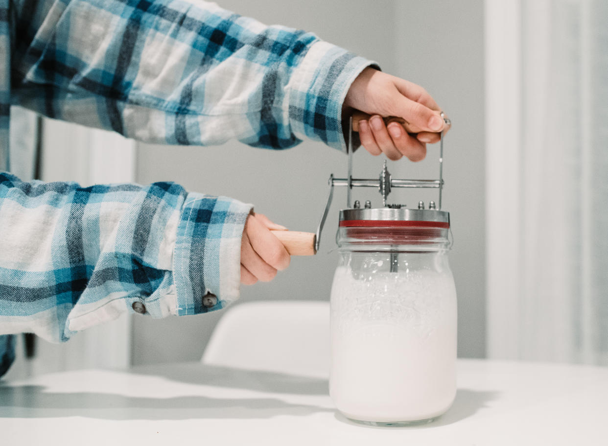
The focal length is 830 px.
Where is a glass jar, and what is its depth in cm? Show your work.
Pixel: (393, 318)
Endpoints: (393, 210), (393, 424)
Apparent size = 424 − 210 = 214 px
Real size ≈ 19.1 cm
Distance = focal length × real size / apparent size = 830 × 19.1 / 214 = 74.1 cm
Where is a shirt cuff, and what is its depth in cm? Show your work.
Pixel: (208, 252)
Endpoints: (198, 313), (217, 197)
Apparent size = √((217 − 198)² + (313 − 197)²) = 118 px
Real size ≈ 10.6 cm
Distance = focal length × real size / apparent size = 830 × 10.6 / 118 = 74.6 cm
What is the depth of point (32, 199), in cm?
77.3
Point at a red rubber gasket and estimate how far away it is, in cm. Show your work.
Pixel: (392, 223)
Endpoints: (339, 222), (449, 224)
Apparent size = √((449 − 339)² + (224 − 222)²) = 110 px
Real size ≈ 9.8 cm
Distance = focal length × real size / apparent size = 830 × 9.8 / 110 = 73.9 cm
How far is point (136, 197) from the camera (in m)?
0.75
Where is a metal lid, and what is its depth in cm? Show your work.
Pixel: (394, 218)
Endpoints: (339, 217), (449, 218)
Apparent size = √((449 − 339)² + (218 − 217)²) = 110 px
Real size ≈ 9.8 cm
Distance = focal length × real size / apparent size = 830 × 9.8 / 110 = 73.9 cm
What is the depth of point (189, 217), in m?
0.75
